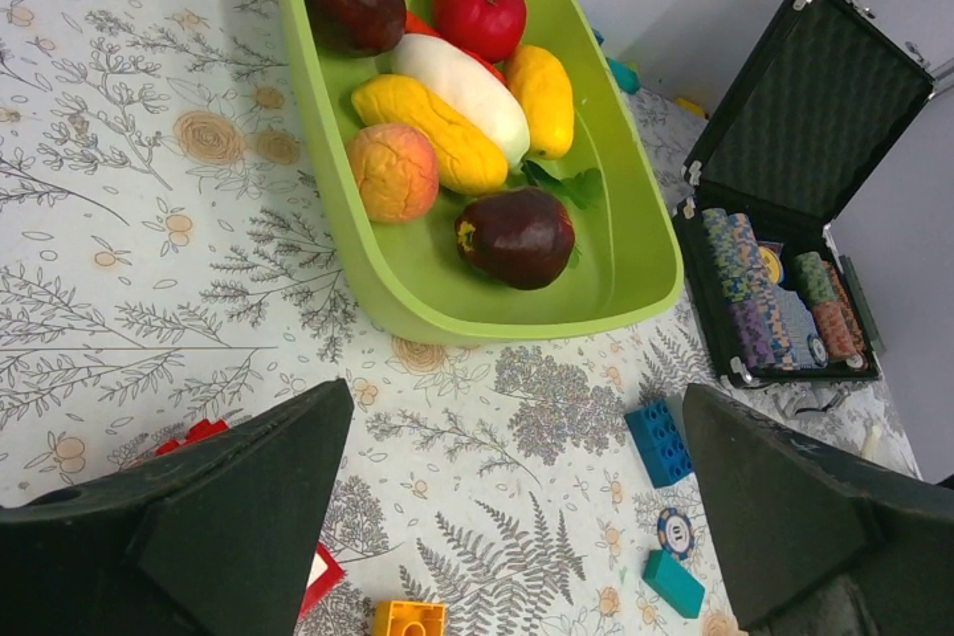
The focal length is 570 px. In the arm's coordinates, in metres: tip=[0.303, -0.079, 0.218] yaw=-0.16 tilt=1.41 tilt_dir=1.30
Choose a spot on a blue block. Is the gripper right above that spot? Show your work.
Blue block: at (661, 449)
Where the gripper would land: (296, 514)
Error right in the picture ≈ 0.266 m
Error up in the picture ≈ 0.074 m
Picture right, in the arm's axes = (cos(yaw), sin(yaw)) = (cos(-0.16), sin(-0.16)) = (0.987, -0.159)
Picture up, in the arm's axes = (-sin(yaw), cos(yaw)) = (0.159, 0.987)
Move = error right * picture right + error up * picture up = 0.266 * (0.987, -0.159) + 0.074 * (0.159, 0.987) = (0.274, 0.031) m
Target = tip + move = (0.303, -0.079) + (0.274, 0.031) = (0.577, -0.048) m
Length of the move = sqrt(0.274^2 + 0.031^2) = 0.276 m
Lined up (within 0.02 m)? 0.276 >= 0.02, so no
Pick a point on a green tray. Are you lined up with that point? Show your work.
Green tray: at (435, 288)
Where the gripper would land: (296, 514)
Error right in the picture ≈ 0.065 m
Error up in the picture ≈ 0.160 m
Picture right, in the arm's axes = (cos(yaw), sin(yaw)) = (cos(-0.16), sin(-0.16)) = (0.987, -0.159)
Picture up, in the arm's axes = (-sin(yaw), cos(yaw)) = (0.159, 0.987)
Move = error right * picture right + error up * picture up = 0.065 * (0.987, -0.159) + 0.160 * (0.159, 0.987) = (0.090, 0.148) m
Target = tip + move = (0.303, -0.079) + (0.090, 0.148) = (0.393, 0.069) m
Length of the move = sqrt(0.090^2 + 0.148^2) = 0.173 m
Lined up (within 0.02 m)? 0.173 >= 0.02, so no
